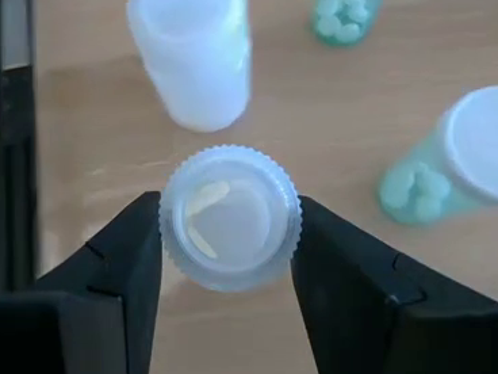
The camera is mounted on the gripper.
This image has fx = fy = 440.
[INFO] width of the white-capped bottle in scene (m): 0.03
[INFO] the white-capped bottle observed depth (m): 0.10
